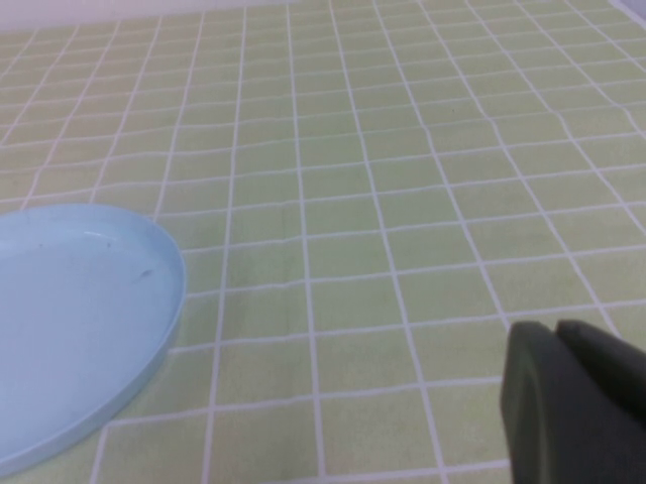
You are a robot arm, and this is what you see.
The distance from the camera to the spot at <575, 122> is 46.6cm.
The distance from the camera to the spot at <492, 68> is 55.1cm.
Of the spot at <415, 267> and the spot at <626, 407>, the shallower in depth is the spot at <626, 407>.
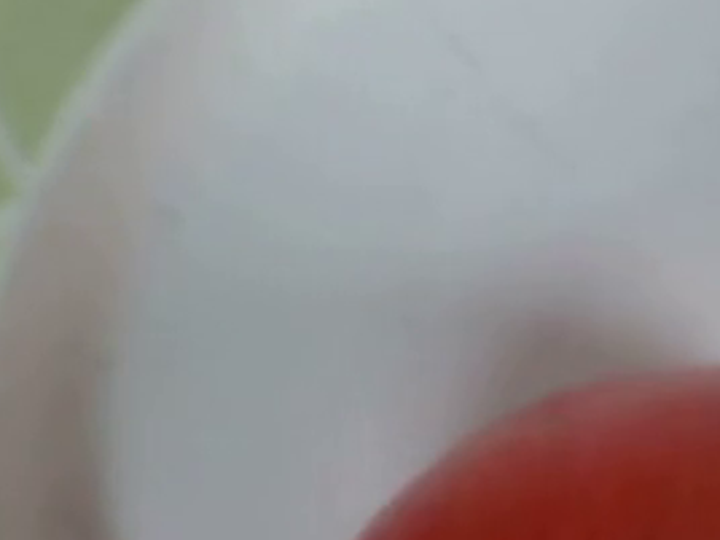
The distance from the camera to the spot at <60, 347> is 17.9cm.
The distance from the camera to the spot at <603, 487> is 14.3cm.
Of the spot at <584, 538> and the spot at <264, 334>, the shallower in depth is the spot at <584, 538>.
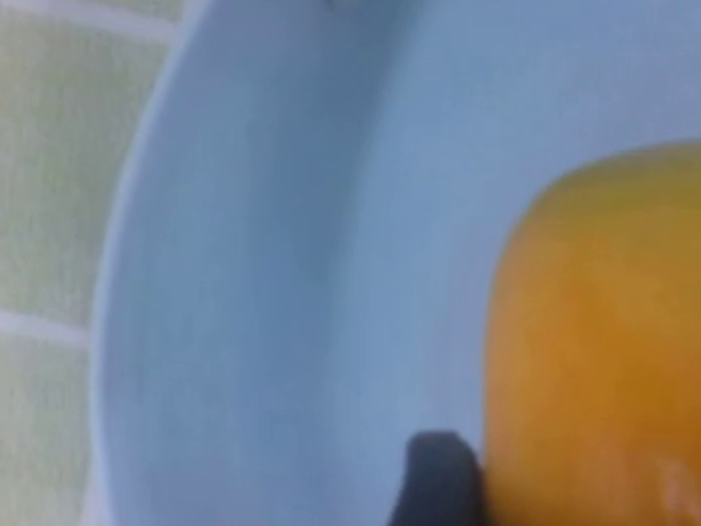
The distance from the camera to the spot at <1, 408> is 15.1cm.
The distance from the camera to the spot at <17, 286> is 14.6cm.
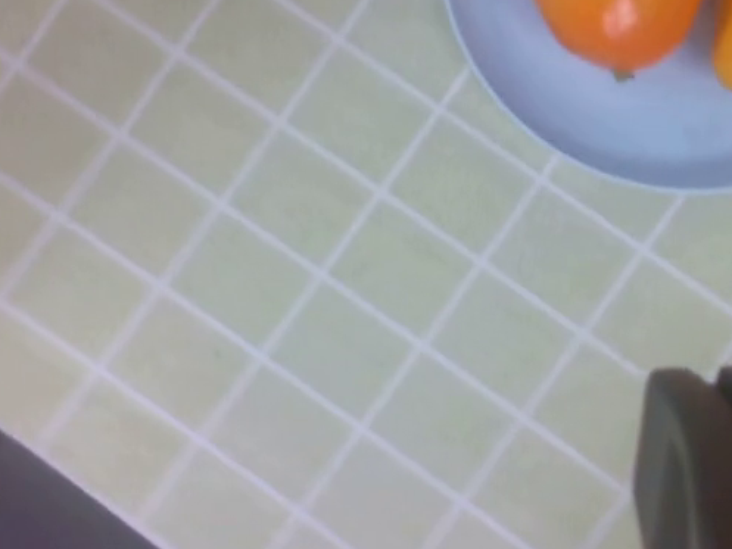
The distance from the camera to the spot at <544, 274> is 36.4cm.
The distance from the camera to the spot at <679, 283> is 36.3cm.
